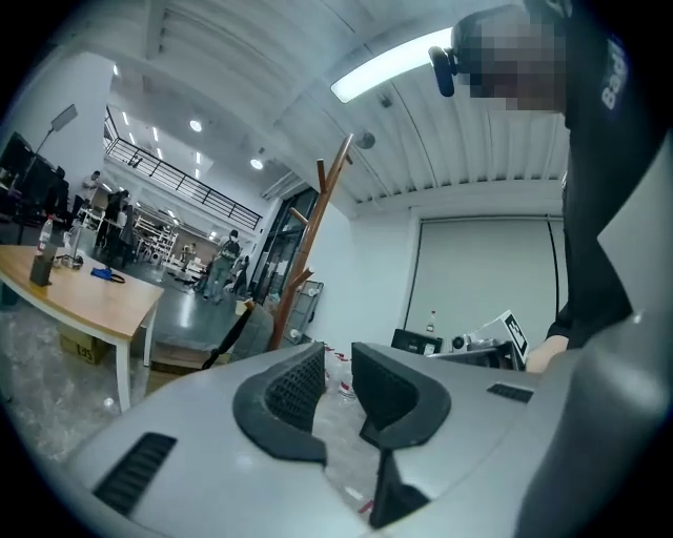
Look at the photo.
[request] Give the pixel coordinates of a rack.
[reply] (306,241)
